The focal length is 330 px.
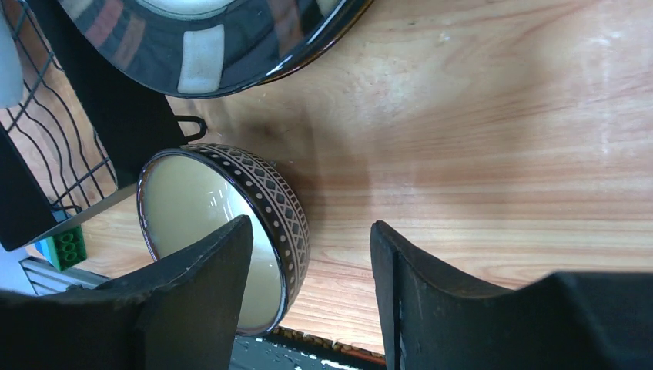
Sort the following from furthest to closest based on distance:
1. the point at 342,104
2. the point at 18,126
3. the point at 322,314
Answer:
the point at 18,126, the point at 322,314, the point at 342,104

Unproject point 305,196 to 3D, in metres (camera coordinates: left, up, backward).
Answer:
(0.011, -0.008, -0.207)

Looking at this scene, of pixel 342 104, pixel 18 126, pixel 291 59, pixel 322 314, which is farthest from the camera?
pixel 18 126

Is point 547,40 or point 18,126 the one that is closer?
point 547,40

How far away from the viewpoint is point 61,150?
320 millimetres

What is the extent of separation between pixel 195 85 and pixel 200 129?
96mm

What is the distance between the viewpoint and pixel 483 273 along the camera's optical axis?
166 millimetres

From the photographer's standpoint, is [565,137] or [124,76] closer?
[565,137]

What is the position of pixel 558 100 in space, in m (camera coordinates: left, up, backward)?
(-0.090, 0.032, -0.126)

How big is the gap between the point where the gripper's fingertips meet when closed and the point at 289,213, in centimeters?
1.6

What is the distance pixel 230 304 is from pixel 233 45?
95 mm

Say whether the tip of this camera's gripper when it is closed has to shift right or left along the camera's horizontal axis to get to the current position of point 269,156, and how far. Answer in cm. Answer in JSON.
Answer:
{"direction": "left", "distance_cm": 2.9}

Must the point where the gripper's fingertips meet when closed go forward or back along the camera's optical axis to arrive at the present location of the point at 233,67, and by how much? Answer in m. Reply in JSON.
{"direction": "back", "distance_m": 0.022}

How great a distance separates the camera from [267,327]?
17.1 cm

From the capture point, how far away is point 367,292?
8.24 inches

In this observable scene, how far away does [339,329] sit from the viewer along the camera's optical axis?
235 millimetres

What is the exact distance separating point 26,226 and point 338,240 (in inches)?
14.23

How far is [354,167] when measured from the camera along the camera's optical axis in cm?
18.2

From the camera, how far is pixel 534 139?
13.4 cm

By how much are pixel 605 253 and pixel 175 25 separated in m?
0.207

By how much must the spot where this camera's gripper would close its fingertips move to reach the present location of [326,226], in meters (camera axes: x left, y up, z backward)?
(-0.008, -0.009, -0.058)

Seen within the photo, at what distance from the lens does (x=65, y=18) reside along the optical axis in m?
0.170

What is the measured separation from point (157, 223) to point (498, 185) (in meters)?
0.193

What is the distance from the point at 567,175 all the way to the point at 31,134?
45.3 centimetres

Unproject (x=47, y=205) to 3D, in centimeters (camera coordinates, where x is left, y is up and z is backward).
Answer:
(31.3, -2.5, -37.2)

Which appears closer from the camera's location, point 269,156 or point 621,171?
point 621,171

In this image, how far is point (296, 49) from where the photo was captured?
0.353 ft
